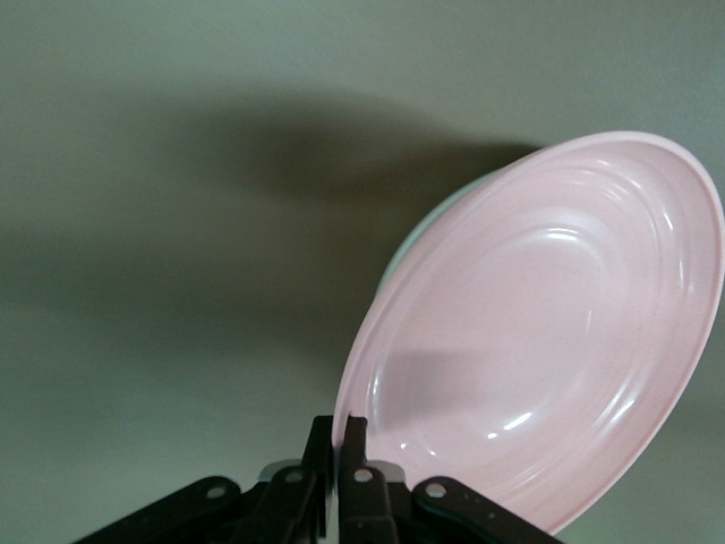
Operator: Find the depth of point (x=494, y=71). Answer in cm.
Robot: 21.2
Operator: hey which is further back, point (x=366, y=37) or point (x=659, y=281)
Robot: point (x=659, y=281)
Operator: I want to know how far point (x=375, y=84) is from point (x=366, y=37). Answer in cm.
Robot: 2.0
